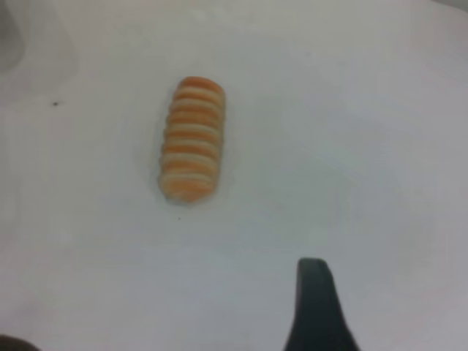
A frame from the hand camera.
(1) what is distance of the bread seen at column 192, row 140 to the camera
Solution: Roughly 0.46 meters.
(2) In this image, is the bread seen at column 192, row 140 narrower than 0.1 meters?
Solution: Yes.
